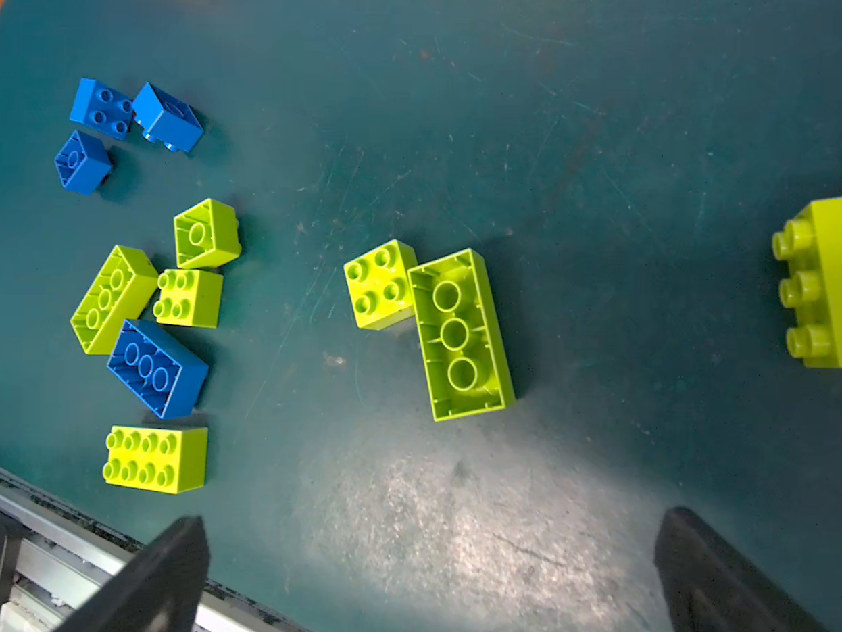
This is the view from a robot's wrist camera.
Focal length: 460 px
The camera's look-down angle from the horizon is 66 degrees.
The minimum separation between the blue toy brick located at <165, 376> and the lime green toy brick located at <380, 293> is 11.1 centimetres.
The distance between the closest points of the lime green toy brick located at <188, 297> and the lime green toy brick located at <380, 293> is 10.0 centimetres.
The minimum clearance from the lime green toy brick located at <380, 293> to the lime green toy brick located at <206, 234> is 8.8 centimetres.
